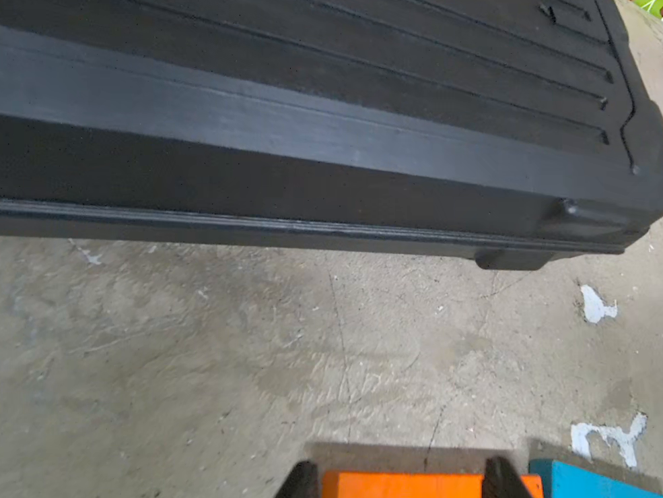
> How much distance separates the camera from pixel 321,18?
roughly 13.2 cm
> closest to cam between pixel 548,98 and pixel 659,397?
pixel 548,98
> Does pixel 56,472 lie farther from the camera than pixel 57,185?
yes
